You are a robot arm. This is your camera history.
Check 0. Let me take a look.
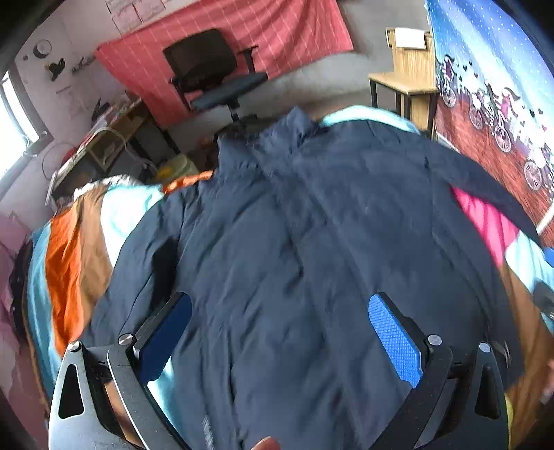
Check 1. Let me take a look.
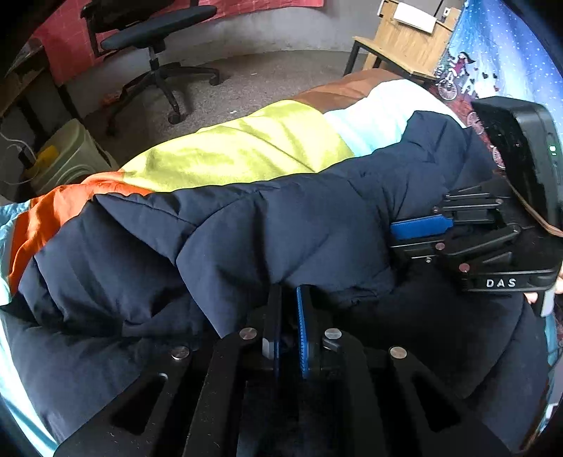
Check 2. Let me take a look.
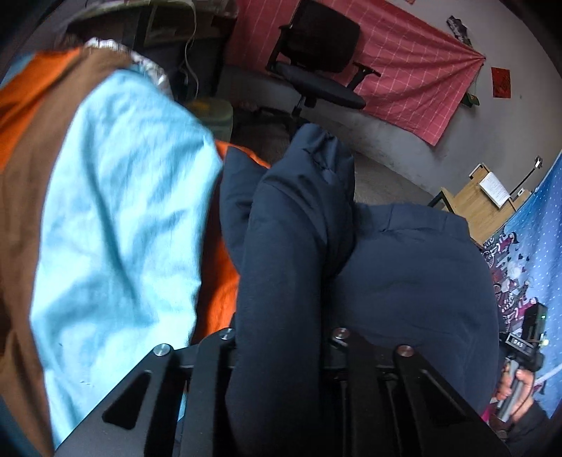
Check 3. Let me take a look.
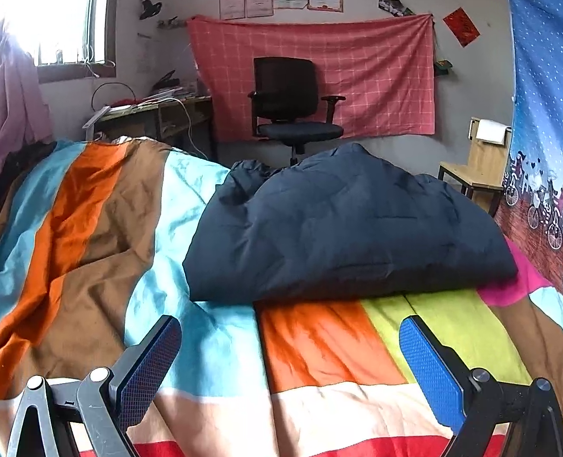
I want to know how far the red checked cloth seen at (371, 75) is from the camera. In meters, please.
~1.72 m
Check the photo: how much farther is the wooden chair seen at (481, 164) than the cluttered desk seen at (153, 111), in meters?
~0.36 m
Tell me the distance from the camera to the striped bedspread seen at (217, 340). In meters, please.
~0.30 m
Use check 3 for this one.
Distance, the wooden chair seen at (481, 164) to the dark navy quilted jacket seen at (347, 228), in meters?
~1.51 m
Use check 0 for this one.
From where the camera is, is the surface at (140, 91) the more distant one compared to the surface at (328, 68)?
no
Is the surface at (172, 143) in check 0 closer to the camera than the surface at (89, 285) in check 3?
no
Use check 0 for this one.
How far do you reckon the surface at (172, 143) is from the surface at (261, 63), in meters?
~0.99 m
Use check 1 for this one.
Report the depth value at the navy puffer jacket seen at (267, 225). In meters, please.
~0.13 m
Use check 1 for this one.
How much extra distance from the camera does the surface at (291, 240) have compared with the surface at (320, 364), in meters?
~0.06 m
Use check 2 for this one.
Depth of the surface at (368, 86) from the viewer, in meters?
~1.19 m
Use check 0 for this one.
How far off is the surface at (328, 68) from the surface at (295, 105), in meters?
~0.48 m
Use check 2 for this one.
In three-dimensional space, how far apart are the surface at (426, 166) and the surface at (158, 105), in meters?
~2.22 m
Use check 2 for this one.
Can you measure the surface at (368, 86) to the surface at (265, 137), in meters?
~0.87 m
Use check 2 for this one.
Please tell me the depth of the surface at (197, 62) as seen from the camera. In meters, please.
~1.07 m
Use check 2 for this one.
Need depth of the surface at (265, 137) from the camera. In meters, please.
~1.25 m
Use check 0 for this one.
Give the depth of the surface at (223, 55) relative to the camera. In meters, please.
~1.05 m
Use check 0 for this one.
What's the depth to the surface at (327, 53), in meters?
~1.28 m
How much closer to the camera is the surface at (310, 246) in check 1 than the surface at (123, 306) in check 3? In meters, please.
0.14 m
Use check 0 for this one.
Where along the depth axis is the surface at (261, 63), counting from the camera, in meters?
~1.25 m
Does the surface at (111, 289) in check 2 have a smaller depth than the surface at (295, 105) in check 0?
yes
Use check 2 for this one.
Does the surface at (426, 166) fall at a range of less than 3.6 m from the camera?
yes
